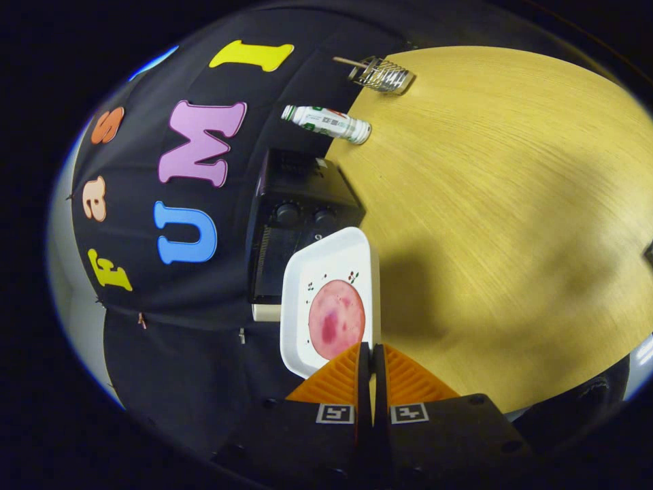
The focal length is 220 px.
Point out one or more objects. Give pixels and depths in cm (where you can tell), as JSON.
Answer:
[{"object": "wooden table", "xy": [513, 205], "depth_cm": 15.7}, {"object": "wooden handle", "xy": [345, 60]}, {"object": "white bottle", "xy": [326, 122], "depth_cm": 38.9}, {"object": "white square plate", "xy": [314, 272]}, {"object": "black toaster oven", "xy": [294, 211], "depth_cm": 34.0}]

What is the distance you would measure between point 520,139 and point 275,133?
2.411ft

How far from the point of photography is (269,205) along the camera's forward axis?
33.6 centimetres

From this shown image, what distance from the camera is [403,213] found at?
0.309 m

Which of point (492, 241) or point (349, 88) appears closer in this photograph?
point (492, 241)

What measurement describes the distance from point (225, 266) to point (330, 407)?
1.032 m

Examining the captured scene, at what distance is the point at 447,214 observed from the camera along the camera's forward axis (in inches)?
9.25

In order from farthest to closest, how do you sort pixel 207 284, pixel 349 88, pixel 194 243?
1. pixel 207 284
2. pixel 194 243
3. pixel 349 88

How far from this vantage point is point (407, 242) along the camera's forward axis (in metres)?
0.294

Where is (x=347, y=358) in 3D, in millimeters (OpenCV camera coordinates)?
(9, 77, 116)

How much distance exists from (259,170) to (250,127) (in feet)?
0.629

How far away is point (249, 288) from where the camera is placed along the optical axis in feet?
1.575

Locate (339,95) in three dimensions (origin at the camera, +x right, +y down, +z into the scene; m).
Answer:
(0.005, -0.606, 0.621)

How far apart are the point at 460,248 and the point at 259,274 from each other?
376mm

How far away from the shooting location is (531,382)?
0.317 ft

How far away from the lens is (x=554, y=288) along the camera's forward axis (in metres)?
0.108

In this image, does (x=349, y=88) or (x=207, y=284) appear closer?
(x=349, y=88)

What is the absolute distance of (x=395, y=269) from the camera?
309mm
